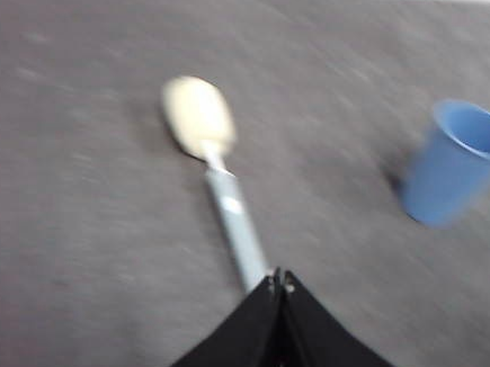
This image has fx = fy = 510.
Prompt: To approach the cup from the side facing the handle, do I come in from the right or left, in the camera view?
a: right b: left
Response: b

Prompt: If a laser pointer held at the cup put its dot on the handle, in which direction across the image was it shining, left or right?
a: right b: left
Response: b

